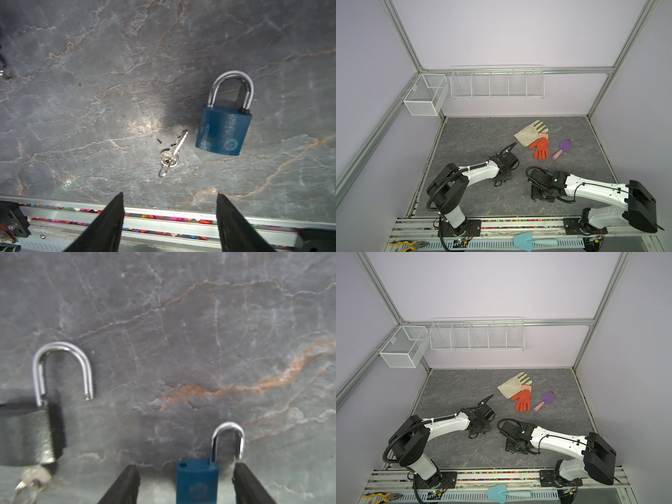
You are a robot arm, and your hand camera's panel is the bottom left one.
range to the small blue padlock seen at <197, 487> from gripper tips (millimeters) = 11
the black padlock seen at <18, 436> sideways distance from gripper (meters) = left: 0.082
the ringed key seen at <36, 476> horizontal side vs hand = left
